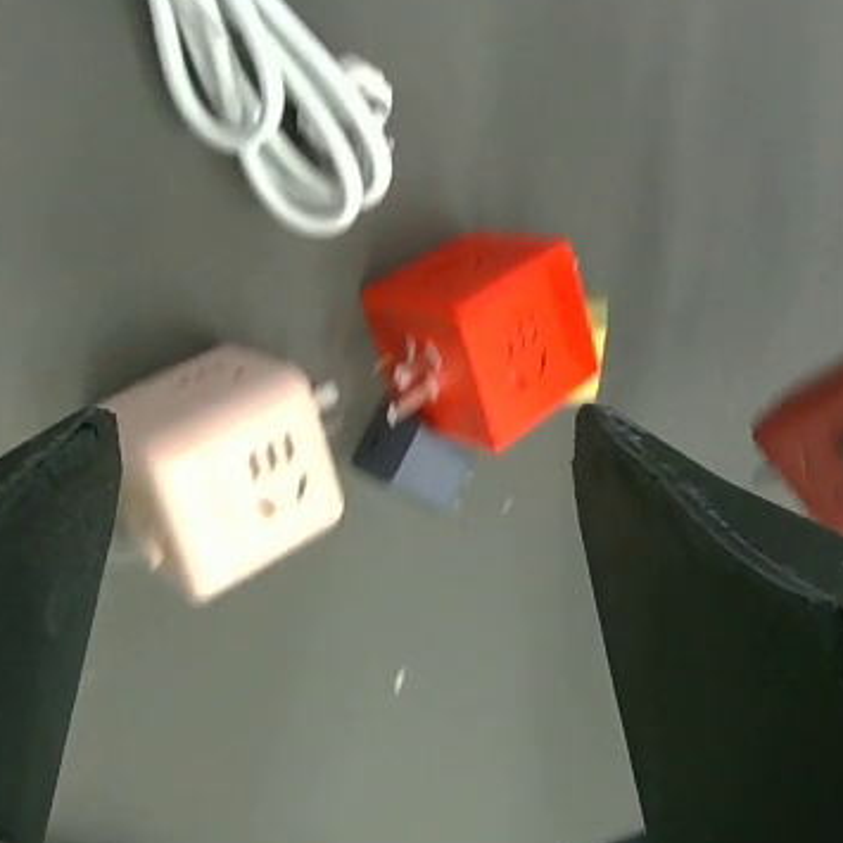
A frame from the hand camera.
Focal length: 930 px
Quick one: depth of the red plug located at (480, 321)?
Around 322 mm.

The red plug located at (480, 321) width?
Just about 82 mm.

